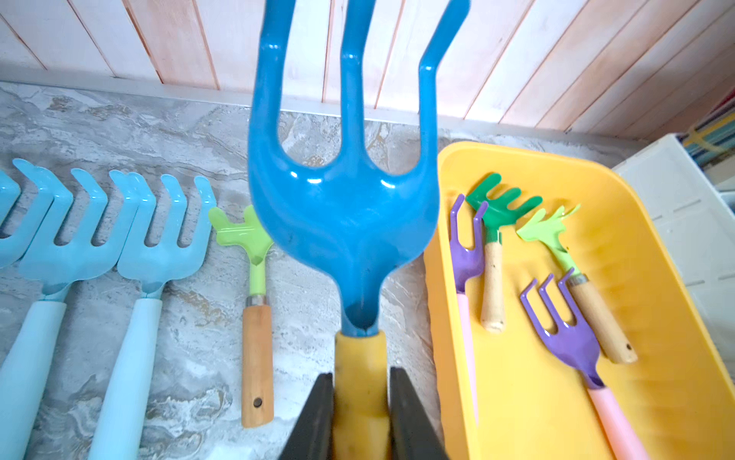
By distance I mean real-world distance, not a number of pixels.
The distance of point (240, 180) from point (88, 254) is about 13.3 centimetres.
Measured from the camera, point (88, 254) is 21.1 centimetres away.
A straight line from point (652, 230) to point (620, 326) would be 9.8 centimetres long.
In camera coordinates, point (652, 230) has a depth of 25.6 centimetres.
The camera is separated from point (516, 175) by 27.9 centimetres.
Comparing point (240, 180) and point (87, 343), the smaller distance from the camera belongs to point (87, 343).
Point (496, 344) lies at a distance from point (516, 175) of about 16.6 centimetres.
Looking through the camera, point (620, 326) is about 27.0 centimetres away.
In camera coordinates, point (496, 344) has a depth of 24.3 centimetres.
